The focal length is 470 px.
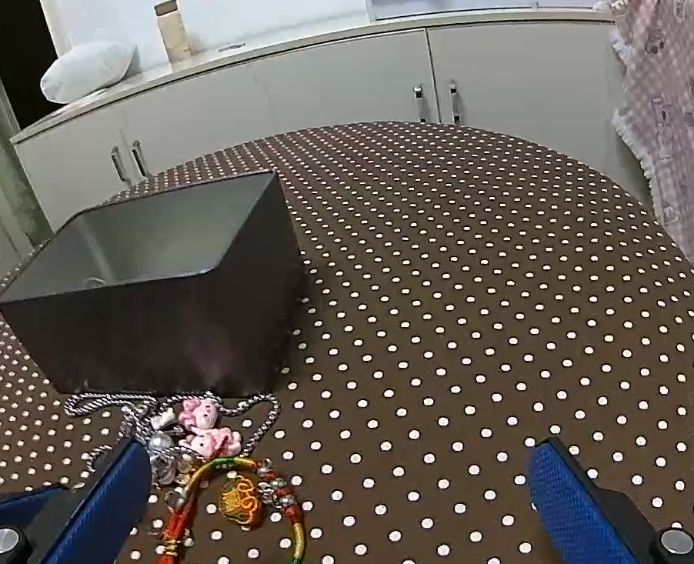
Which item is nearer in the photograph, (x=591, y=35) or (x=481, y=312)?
(x=481, y=312)

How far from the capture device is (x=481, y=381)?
0.185m

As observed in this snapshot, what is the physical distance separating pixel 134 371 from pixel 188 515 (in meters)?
0.078

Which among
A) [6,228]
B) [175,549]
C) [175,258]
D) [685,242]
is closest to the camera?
[175,549]

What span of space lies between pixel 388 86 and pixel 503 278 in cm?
79.4

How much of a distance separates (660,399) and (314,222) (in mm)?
242

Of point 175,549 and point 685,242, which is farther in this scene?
point 685,242

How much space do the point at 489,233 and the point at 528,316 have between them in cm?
7.6

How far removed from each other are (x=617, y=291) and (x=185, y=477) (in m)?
0.213

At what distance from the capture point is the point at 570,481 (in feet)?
0.285

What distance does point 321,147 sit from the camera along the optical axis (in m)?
0.455

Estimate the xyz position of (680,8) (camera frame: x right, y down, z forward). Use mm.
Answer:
(592, -499, 584)

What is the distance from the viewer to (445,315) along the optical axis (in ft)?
0.725

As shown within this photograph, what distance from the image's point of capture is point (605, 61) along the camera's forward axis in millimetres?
805

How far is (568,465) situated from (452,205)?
0.236m

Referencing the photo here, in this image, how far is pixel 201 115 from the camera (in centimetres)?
99.8

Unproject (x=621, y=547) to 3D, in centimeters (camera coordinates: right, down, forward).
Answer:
(4.8, 4.5, 6.3)

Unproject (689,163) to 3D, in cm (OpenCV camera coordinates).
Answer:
(64.1, -23.2, 70.2)

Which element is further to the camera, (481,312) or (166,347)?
(481,312)

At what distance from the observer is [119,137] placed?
104.5cm

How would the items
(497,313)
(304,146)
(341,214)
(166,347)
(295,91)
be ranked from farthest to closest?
1. (295,91)
2. (304,146)
3. (341,214)
4. (497,313)
5. (166,347)

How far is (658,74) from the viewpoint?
0.732m

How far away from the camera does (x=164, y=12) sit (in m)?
1.147
